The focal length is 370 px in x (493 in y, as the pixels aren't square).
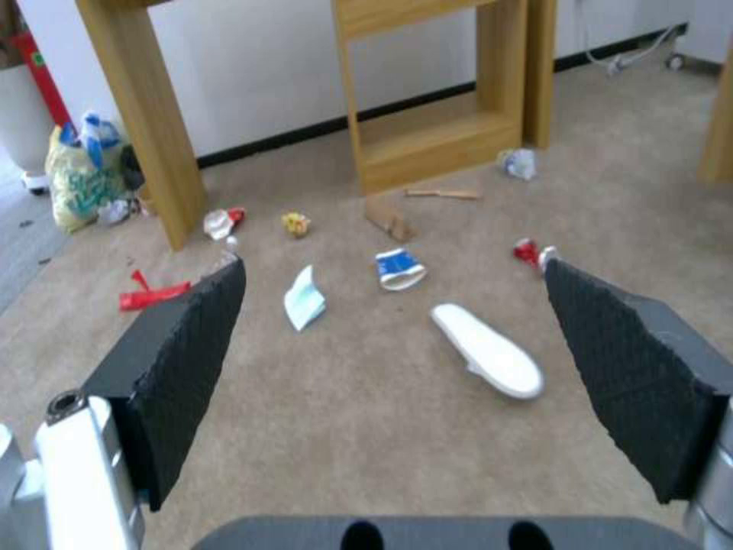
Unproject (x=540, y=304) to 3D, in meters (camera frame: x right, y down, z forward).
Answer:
(0.383, 0.049, 0.810)

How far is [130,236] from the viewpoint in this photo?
144.5cm

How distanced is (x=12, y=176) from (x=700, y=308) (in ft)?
11.43

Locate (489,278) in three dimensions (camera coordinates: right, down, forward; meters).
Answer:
(0.298, 0.007, 0.896)

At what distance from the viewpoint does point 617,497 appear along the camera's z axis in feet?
1.75

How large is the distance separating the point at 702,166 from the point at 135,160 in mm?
2068

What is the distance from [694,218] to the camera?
908mm

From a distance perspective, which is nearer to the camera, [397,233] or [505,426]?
[505,426]

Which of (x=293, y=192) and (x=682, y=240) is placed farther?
(x=293, y=192)

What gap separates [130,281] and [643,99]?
195.9 cm

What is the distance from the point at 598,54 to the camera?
6.072 ft

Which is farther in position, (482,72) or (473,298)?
(482,72)

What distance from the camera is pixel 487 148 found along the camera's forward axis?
127.6cm

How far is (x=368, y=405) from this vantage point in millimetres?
720

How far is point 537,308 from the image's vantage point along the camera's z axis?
2.641 feet

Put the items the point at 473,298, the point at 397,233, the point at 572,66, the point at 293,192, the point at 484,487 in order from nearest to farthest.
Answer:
the point at 484,487, the point at 473,298, the point at 397,233, the point at 293,192, the point at 572,66

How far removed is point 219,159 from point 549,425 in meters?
1.71

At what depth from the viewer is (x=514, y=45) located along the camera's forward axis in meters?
1.19

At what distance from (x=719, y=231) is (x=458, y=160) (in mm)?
701

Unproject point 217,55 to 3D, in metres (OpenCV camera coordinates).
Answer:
(-0.676, -0.745, 1.659)

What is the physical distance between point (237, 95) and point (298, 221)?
2.756 feet

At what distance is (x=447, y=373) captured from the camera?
0.73 m

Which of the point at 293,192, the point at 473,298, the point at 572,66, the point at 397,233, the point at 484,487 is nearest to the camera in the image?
the point at 484,487
